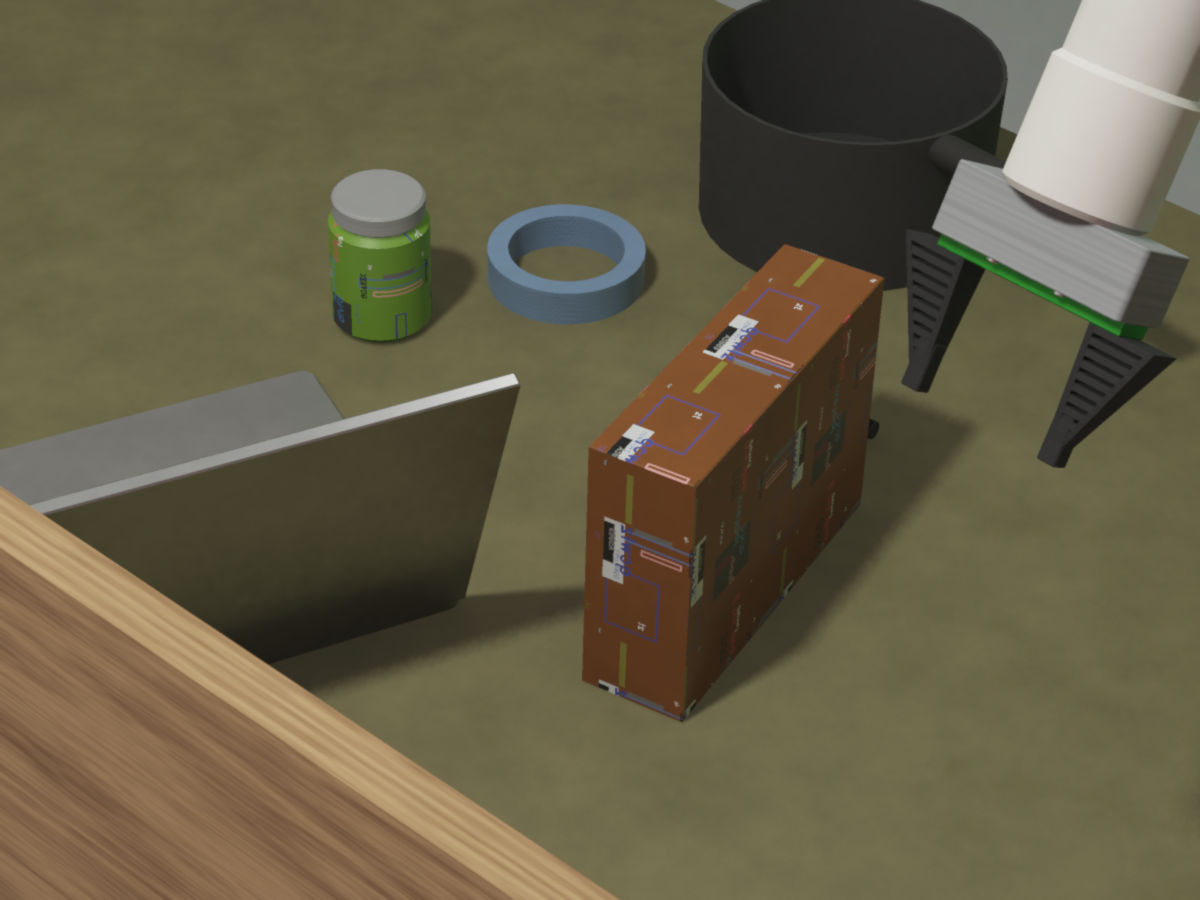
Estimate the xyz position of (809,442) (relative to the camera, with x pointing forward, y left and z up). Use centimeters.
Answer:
(154.2, -11.5, 0.4)

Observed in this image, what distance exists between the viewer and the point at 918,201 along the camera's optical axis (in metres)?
1.80

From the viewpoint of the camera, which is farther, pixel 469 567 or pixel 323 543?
pixel 469 567

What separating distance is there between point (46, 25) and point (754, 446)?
2.773ft

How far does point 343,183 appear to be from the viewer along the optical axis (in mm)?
1747

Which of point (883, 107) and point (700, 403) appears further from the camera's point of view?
point (883, 107)

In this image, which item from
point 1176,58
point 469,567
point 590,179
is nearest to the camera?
point 1176,58

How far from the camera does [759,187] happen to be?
1.81 metres

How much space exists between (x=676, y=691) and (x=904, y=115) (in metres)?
0.61

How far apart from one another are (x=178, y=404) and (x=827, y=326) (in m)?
0.42

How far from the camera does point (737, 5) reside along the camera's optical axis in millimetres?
3505

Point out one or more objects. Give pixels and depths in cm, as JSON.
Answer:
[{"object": "box", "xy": [727, 480], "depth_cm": 144.8}, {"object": "jar", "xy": [380, 255], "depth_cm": 173.0}]

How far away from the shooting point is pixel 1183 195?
10.458 ft

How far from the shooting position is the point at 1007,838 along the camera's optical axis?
1.45 meters

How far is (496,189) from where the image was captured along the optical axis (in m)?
1.92

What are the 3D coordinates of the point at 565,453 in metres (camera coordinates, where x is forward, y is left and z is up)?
(1.694, 0.021, -0.002)

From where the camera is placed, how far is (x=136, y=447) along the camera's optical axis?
65.71 inches

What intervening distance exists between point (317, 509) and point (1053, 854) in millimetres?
417
